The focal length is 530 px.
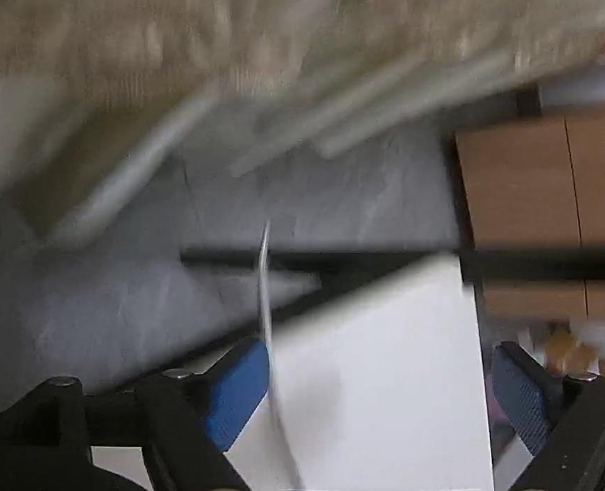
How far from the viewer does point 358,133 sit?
1.717ft

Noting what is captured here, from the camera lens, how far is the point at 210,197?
2.339 feet

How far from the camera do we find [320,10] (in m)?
0.163

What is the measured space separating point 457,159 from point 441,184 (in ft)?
0.270

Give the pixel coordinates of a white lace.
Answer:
(265, 309)

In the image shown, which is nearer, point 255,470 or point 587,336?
point 255,470

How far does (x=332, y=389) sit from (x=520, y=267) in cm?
15.4

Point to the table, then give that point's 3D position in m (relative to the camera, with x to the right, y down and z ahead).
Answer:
[386, 352], at (0.048, 0.064, 0.304)

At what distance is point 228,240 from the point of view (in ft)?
2.403

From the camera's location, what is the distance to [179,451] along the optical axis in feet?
0.247

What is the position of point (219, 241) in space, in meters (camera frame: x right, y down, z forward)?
(-0.115, -0.004, 0.725)

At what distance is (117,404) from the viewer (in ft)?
0.315

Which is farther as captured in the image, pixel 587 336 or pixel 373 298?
pixel 587 336

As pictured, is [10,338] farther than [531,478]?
Yes

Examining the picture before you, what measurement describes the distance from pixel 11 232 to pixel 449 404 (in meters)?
0.503

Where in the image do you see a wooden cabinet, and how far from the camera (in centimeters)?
[596,191], 81.4 centimeters

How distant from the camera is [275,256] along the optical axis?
52.6 centimetres

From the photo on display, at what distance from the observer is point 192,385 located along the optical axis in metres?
0.107

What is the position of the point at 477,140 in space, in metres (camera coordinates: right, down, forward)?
(0.332, -0.202, 0.955)

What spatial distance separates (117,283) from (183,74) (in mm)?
528
